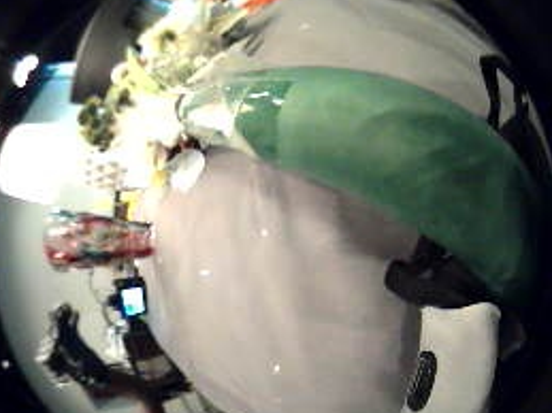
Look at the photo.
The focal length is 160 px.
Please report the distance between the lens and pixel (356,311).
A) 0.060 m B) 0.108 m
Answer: A)
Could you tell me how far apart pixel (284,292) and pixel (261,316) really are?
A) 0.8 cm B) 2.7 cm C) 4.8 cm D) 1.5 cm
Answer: B)
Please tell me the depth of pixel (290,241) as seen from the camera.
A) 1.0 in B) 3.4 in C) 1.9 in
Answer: B)
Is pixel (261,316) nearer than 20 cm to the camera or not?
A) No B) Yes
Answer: B)
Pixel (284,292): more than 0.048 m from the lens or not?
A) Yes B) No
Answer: A)
